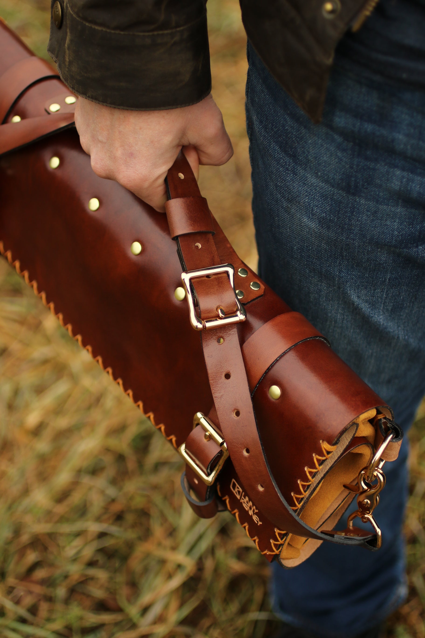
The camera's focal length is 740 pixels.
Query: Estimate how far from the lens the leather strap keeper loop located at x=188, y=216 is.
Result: The leather strap keeper loop located at x=188, y=216 sits about 47.1 cm away.
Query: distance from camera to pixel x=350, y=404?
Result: Somewhere near 42.3 cm.
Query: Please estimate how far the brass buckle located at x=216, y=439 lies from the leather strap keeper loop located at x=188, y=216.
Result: It's about 14.3 cm.
